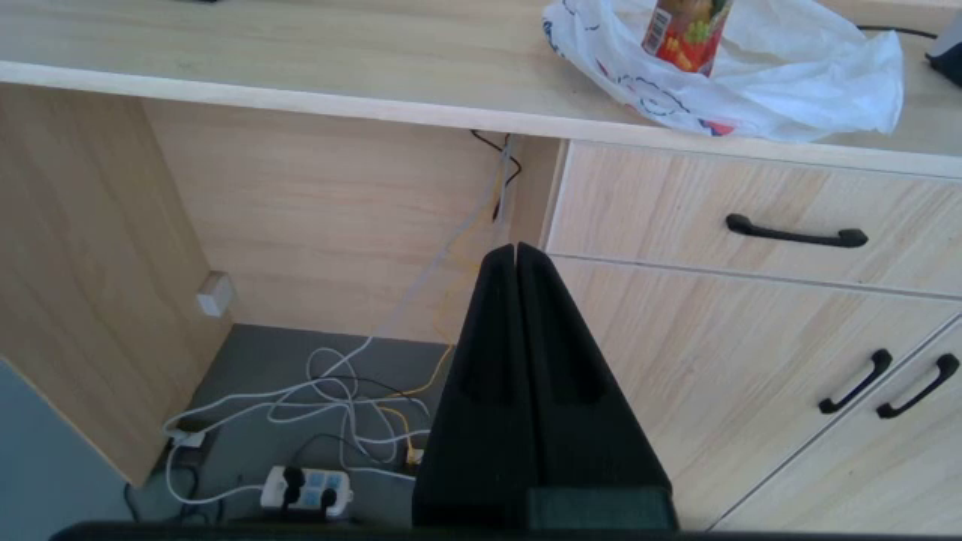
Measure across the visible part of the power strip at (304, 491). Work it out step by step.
True span ≈ 8.0 cm
Edge pixels: (303, 509), (307, 469)
Span in the image = sqrt((307 - 303)^2 + (509 - 469)^2) = 40 px
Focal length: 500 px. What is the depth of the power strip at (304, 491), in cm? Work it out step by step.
Depth = focal length * true span / span in the image = 500 * 8.0 / 40 = 100.0 cm
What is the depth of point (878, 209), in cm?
45.3
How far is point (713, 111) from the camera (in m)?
0.363
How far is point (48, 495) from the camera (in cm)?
103.4
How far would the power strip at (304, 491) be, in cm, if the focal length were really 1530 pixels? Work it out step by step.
Depth = focal length * true span / span in the image = 1530 * 8.0 / 40 = 306.0 cm
